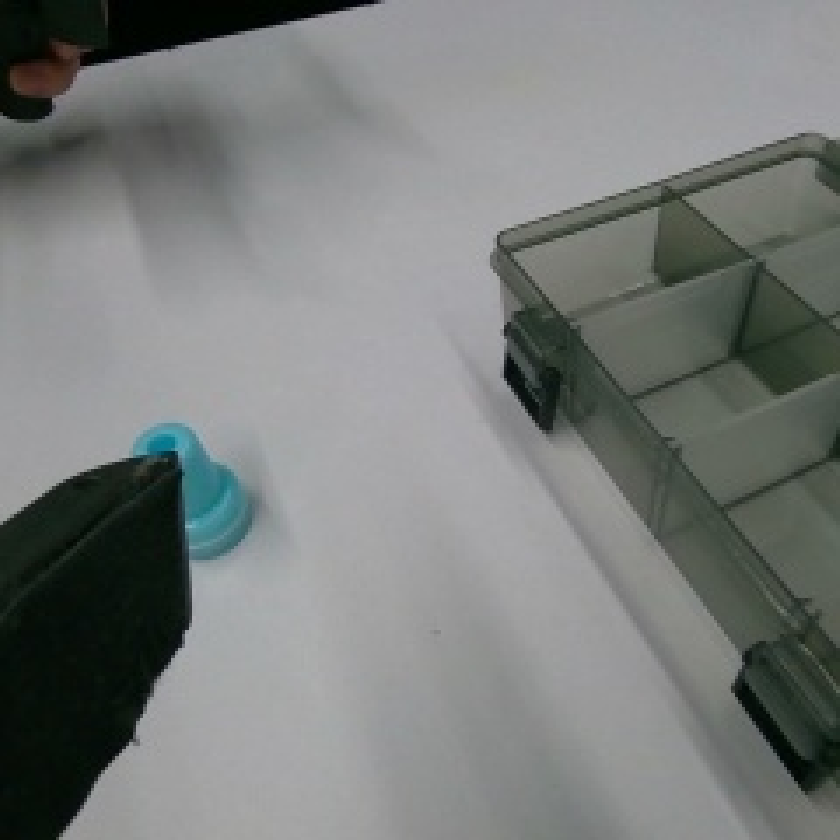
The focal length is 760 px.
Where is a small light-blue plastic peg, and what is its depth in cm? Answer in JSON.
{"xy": [218, 502], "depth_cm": 21.5}
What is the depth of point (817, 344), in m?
0.21
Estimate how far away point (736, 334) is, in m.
0.25
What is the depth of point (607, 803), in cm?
17.1
